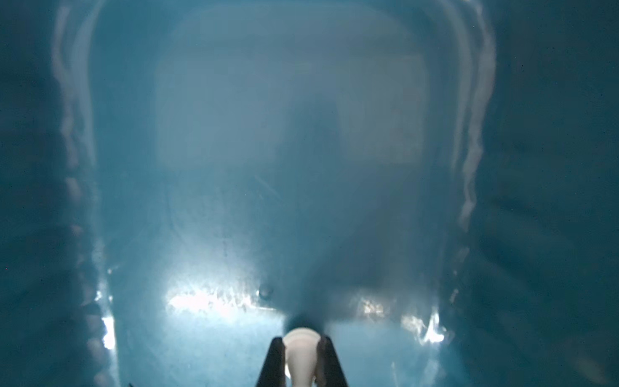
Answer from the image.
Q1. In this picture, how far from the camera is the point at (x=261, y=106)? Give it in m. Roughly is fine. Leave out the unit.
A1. 0.09

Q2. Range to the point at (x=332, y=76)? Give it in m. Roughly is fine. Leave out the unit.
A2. 0.09

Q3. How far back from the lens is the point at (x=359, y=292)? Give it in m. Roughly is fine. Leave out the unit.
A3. 0.11

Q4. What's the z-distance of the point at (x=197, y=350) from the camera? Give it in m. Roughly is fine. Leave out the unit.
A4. 0.11

